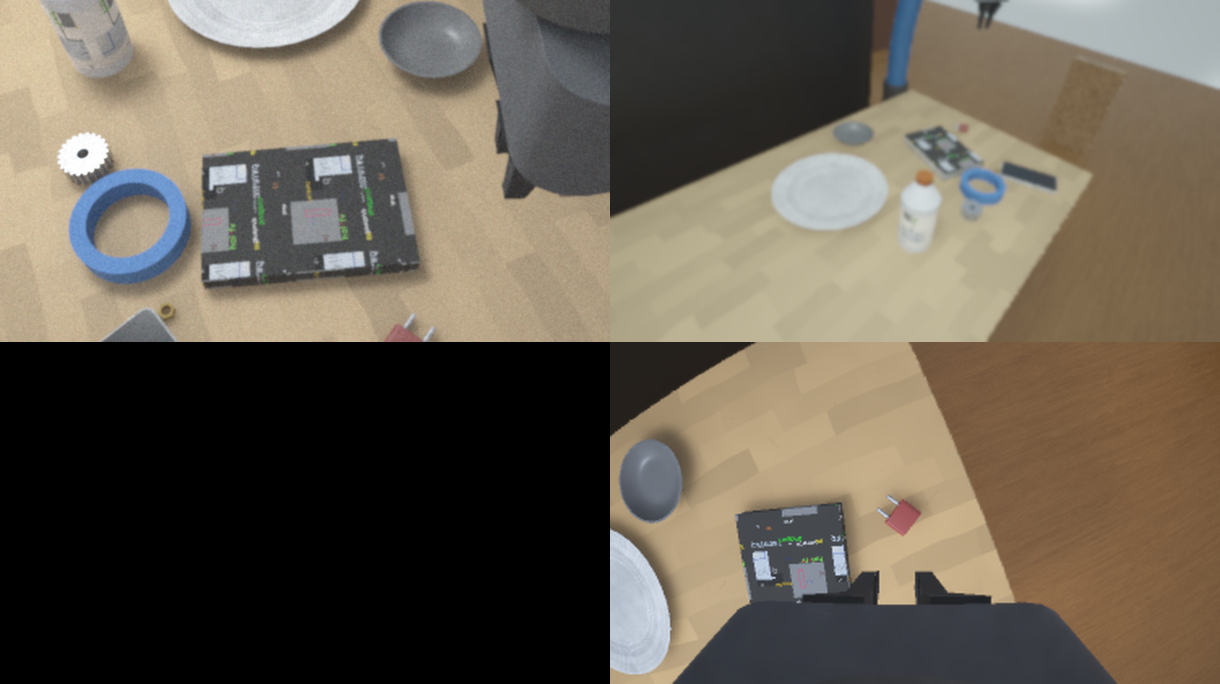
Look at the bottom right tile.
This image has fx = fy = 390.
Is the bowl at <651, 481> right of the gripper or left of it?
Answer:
Left.
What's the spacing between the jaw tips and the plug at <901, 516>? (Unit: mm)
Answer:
276mm.
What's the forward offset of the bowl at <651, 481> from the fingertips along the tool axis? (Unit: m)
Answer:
0.291m.
